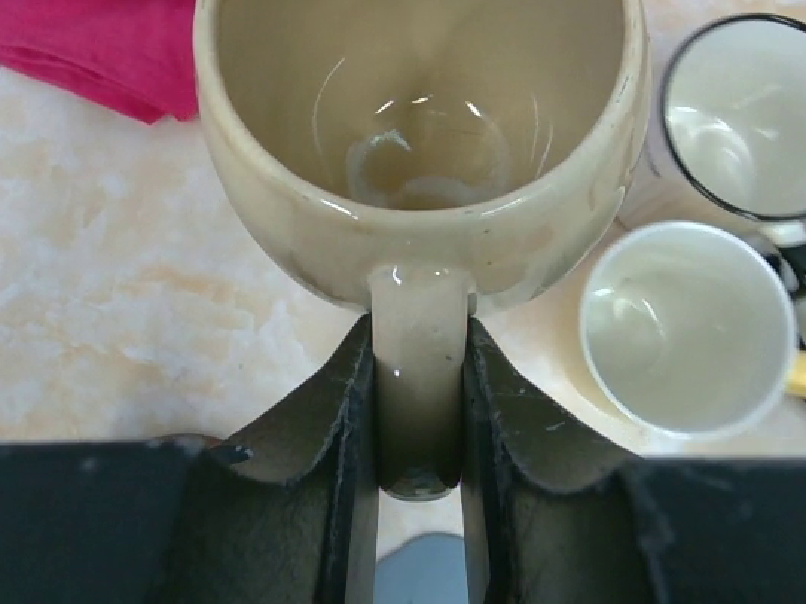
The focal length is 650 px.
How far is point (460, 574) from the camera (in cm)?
31.7
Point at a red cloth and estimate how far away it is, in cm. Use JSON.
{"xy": [88, 8], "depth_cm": 35.6}
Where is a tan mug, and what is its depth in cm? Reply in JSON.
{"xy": [426, 61], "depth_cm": 18.3}
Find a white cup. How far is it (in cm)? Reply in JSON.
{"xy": [675, 313], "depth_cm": 30.8}
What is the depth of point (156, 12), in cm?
34.7
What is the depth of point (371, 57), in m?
0.177
